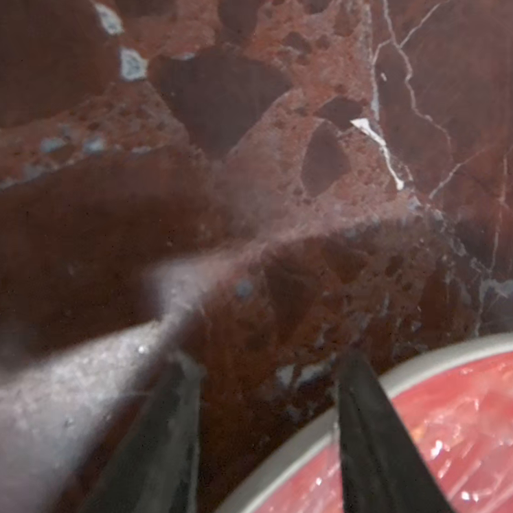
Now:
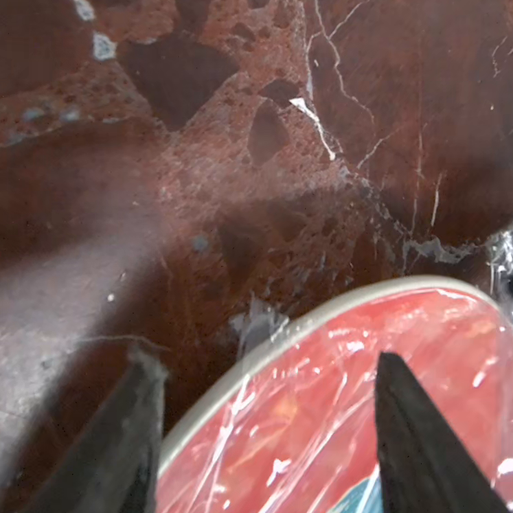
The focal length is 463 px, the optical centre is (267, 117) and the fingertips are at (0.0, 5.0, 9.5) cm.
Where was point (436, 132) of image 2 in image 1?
out of view
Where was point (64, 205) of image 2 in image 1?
[88, 247]
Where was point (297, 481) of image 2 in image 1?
out of view
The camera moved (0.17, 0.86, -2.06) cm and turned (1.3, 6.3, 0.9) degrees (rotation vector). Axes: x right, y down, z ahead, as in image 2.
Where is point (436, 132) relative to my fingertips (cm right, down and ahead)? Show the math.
In image 1: out of view, so can't triangulate
Estimated depth: about 18.3 cm
Right of the camera = (x - centre x) * depth / focal length = (436 - 267) * 18.3 / 463 = 6.7 cm
Down from the camera = (y - centre y) * depth / focal length = (132 - 117) * 18.3 / 463 = 0.6 cm
Offset = (right, down, depth) - fingertips = (6.7, 0.6, 18.3) - (0.0, 5.0, 9.5) = (6.7, -4.4, 8.8) cm
Between the fingers? no
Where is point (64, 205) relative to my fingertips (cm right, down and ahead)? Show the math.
In image 1: (88, 247)
Lens distortion: small
With the camera's turn undone = (88, 247) rotated by (-1.3, -6.3, -0.9) degrees = (27, 269)
Shift in y = 269 - 205 = 64 px
Pixels from centre = 269 - 117 = 152 px
Depth = (focal length * move down - pixels from centre * move ahead) / shift = (463 * 0.86 - 152 * (-2.06)) / 64 = (398.18 - (-313.12)) / 64 = 711.3 / 64 = 11.1 cm
Right of the camera = (x - centre x) * depth / focal length = (64 - 267) * 11.1 / 463 = -4.9 cm
Down from the camera = (y - centre y) * depth / focal length = (205 - 117) * 11.1 / 463 = 2.1 cm
Offset = (right, down, depth) - fingertips = (-4.9, 2.1, 11.1) - (0.0, 5.0, 9.5) = (-4.9, -2.9, 1.6) cm
Between the fingers? no
